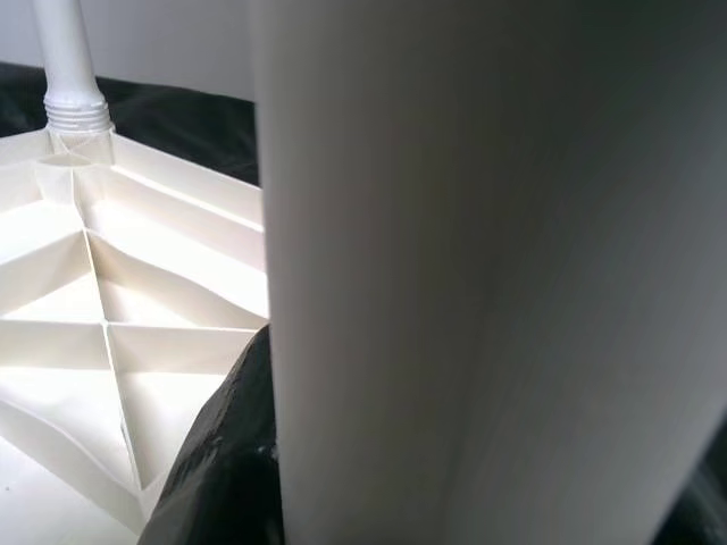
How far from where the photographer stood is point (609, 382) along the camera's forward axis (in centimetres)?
5.7

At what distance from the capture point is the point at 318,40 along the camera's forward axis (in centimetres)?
5.0

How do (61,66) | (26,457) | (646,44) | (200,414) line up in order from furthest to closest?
(61,66) → (26,457) → (200,414) → (646,44)

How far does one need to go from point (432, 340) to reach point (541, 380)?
0.015 metres

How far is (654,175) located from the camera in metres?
0.048

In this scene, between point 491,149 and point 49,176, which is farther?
point 49,176

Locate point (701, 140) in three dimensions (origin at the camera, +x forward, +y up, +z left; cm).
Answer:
(4.7, 1.3, -3.5)

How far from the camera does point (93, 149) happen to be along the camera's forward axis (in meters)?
0.383

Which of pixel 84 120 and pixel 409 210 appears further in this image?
pixel 84 120

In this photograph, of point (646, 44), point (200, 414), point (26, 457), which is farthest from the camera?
point (26, 457)

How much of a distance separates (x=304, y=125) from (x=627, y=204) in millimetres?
37

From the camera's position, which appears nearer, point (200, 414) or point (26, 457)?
point (200, 414)

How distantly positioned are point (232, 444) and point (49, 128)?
421 millimetres

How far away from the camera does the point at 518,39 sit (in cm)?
4.3

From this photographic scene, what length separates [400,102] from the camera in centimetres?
4.8

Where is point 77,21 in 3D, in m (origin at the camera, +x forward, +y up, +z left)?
(0.355, 0.193, 0.226)

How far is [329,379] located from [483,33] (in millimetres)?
45

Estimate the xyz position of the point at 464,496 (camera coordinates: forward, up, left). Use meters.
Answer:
(0.063, -0.032, -0.014)

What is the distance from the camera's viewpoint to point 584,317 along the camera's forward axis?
0.175ft

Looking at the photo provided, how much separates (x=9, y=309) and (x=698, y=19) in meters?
0.308

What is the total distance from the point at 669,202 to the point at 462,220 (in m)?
0.022

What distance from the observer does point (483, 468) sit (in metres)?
0.061

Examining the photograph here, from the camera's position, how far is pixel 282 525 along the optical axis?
67 mm
